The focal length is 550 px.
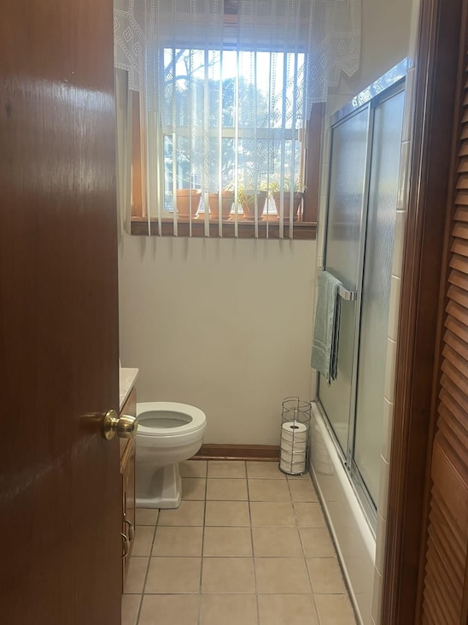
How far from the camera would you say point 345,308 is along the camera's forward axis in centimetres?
243

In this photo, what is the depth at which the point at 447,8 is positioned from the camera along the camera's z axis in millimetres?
1153

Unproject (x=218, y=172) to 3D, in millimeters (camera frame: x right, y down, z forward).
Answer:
(-78, -691, 2699)

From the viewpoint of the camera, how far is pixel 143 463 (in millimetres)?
2525

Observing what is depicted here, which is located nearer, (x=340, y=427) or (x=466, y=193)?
(x=466, y=193)

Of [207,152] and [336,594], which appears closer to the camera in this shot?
[336,594]

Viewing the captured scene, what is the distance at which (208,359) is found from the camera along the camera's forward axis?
3.03 m

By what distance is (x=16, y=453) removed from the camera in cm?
73

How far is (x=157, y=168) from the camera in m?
2.70

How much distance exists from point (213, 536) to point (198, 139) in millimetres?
1825

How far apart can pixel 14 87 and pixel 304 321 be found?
242 cm

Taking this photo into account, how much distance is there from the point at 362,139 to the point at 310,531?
5.55 ft

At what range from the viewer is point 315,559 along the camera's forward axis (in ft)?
7.38

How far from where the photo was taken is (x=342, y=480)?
7.35 ft

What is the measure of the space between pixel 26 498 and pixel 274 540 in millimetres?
1826

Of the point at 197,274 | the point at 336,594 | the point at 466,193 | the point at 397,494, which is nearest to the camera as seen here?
the point at 466,193

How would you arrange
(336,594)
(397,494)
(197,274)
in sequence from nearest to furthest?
(397,494)
(336,594)
(197,274)

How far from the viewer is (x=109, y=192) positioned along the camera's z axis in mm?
1055

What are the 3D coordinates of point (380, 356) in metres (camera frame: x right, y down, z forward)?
(0.51, 0.16, 1.93)

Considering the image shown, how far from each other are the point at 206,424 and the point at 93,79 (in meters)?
2.22

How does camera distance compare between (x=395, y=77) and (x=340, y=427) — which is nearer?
(x=395, y=77)

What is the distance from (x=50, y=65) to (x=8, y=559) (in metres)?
0.66

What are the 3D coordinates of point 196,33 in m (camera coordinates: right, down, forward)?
(-0.18, -1.32, 2.58)
